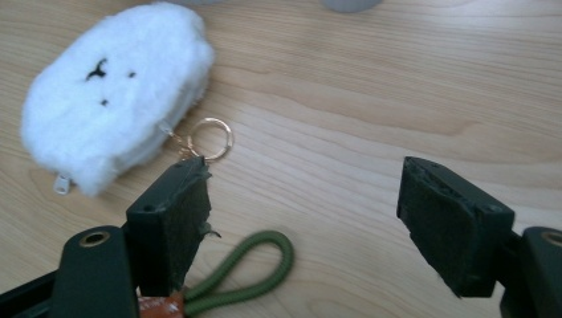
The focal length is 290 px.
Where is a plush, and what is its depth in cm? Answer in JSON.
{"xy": [112, 96], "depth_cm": 19.2}
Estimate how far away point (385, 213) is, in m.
0.160
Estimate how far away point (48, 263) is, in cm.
18.7
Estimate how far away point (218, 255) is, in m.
0.169
